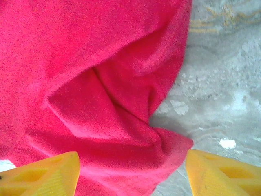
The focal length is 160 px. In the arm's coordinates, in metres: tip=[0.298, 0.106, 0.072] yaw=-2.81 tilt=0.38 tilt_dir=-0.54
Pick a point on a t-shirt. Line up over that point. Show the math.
T-shirt: at (82, 61)
Where the gripper would land: (144, 133)
Gap right in the image ≈ -0.043 m
Gap up in the image ≈ 0.059 m
Image right, in the arm's axes = (cos(yaw), sin(yaw)) = (cos(-2.81), sin(-2.81)) = (-0.946, -0.326)
Image up, in the arm's axes = (-sin(yaw), cos(yaw)) = (0.326, -0.946)
Move = gap right × image right + gap up × image up = -0.043 × (-0.946, -0.326) + 0.059 × (0.326, -0.946) = (0.060, -0.042) m
Goal = tip + move = (0.298, 0.106) + (0.060, -0.042) = (0.358, 0.064) m
Distance to move = √(0.060² + (-0.042)²) = 0.073 m
Lined up before the move (within 0.02 m)? 0.073 ≥ 0.02, so no
